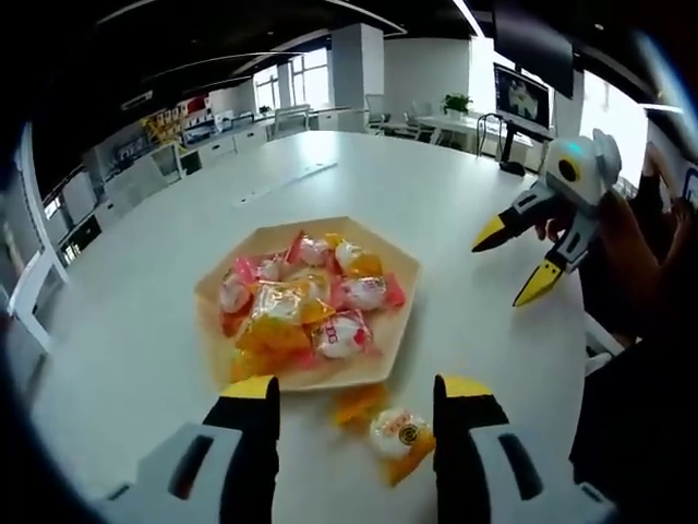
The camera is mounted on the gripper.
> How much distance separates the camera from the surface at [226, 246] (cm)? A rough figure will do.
The camera is 30 cm from the surface at [226, 246].
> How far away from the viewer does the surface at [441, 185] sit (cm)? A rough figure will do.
44 cm.
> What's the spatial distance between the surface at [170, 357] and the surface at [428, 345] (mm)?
250 mm
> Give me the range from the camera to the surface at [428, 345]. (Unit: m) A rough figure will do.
Roughly 0.18 m from the viewpoint.
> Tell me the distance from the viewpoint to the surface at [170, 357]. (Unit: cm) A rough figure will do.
Approximately 16 cm.
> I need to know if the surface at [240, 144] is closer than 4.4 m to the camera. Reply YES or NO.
YES
